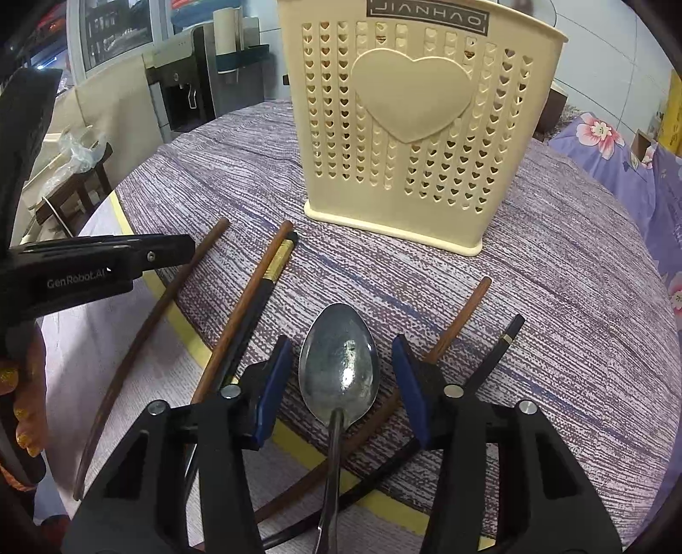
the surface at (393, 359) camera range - 110 mm
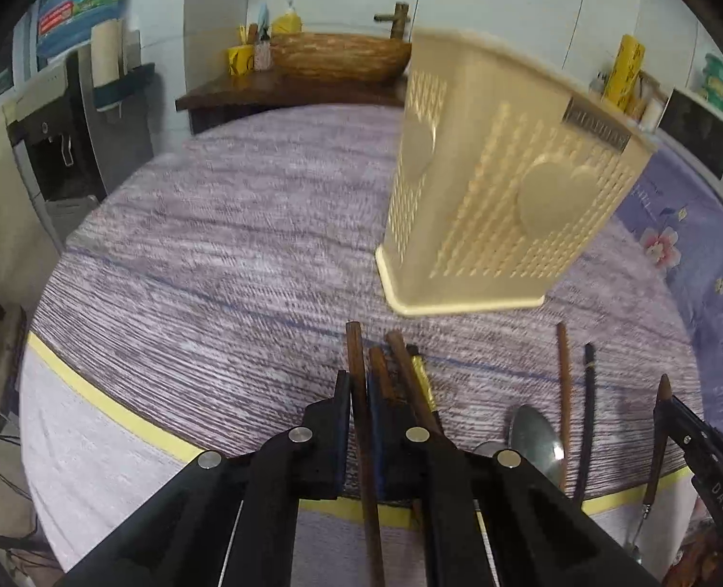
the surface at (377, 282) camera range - 194 mm
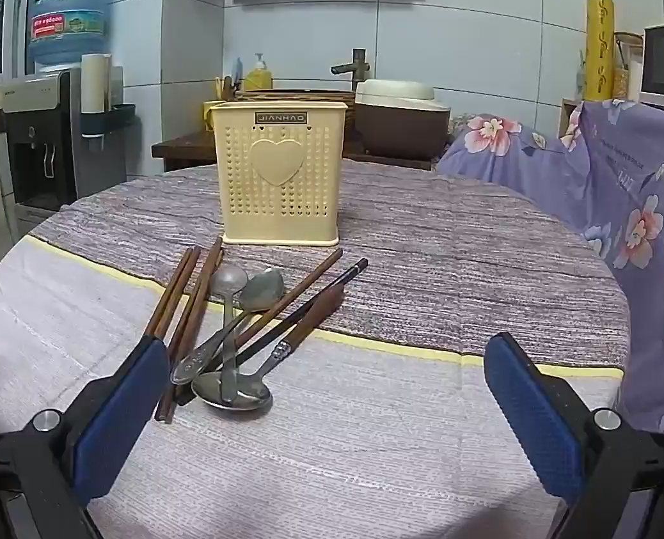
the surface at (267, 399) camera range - 225 mm
